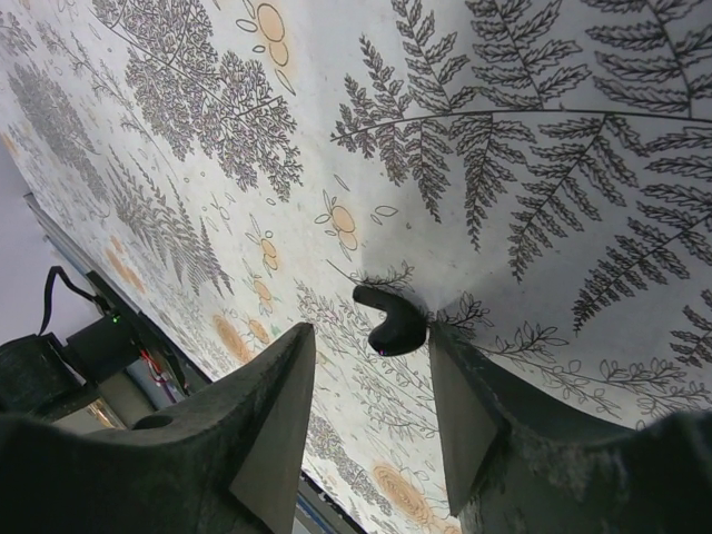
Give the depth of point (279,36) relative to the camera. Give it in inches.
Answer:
5.2 inches
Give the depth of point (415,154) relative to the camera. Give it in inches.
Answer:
4.7 inches
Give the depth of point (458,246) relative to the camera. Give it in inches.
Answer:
4.9 inches
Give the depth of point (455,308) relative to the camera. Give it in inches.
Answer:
5.5 inches
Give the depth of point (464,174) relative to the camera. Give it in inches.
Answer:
4.4 inches
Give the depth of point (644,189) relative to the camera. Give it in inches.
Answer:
3.3 inches
